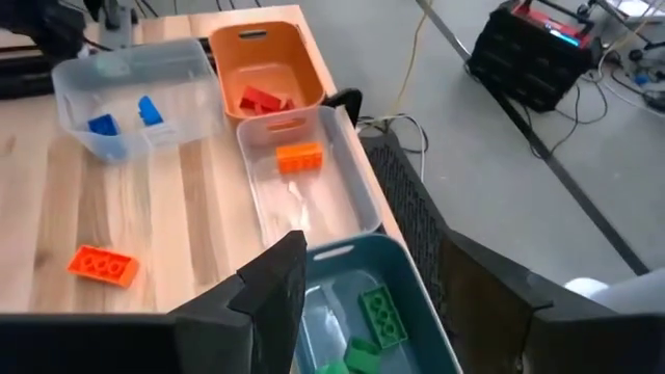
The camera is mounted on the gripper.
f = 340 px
the orange block at (299, 157) distance (gripper tips) - 38.3 cm
